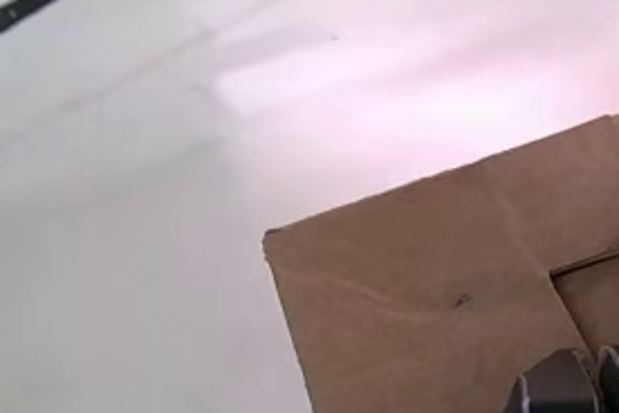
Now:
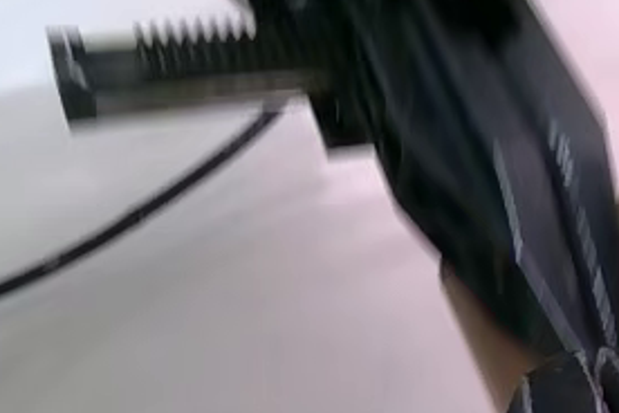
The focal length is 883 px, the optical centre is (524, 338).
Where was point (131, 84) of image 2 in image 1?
moved
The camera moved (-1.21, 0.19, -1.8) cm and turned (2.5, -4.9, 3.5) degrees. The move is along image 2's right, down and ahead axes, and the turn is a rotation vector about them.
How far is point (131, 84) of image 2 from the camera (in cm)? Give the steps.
Same point in image 1: it moved, so can't triangulate
Depth ≈ 14.1 cm
